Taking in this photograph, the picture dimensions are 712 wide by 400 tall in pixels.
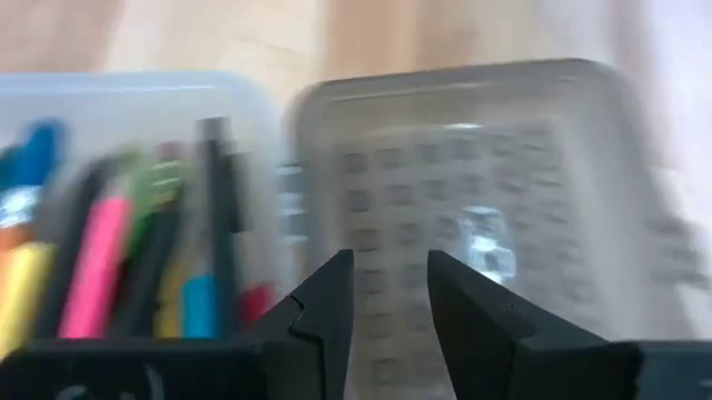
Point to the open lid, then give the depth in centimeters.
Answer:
(467, 188), 17.0 centimeters

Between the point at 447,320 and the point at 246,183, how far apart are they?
3.83 inches

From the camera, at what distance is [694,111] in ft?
0.728

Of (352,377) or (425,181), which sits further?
(425,181)

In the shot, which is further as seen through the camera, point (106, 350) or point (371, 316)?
point (371, 316)

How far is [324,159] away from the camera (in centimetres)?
15.8

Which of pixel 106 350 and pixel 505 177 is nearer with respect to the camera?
pixel 106 350

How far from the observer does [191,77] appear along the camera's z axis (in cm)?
15.4

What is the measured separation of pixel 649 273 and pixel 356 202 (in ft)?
0.501

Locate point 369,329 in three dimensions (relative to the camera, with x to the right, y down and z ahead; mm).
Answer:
(5, 50, 143)

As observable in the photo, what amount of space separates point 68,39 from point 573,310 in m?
0.248

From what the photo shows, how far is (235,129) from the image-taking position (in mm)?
153

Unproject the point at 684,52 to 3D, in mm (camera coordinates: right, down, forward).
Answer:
(215, -99, 235)

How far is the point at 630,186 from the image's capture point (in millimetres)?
194

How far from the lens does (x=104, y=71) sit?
0.147m

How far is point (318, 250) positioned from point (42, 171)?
0.337ft

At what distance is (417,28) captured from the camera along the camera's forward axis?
0.189 m

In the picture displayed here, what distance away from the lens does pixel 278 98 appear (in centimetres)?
16.1
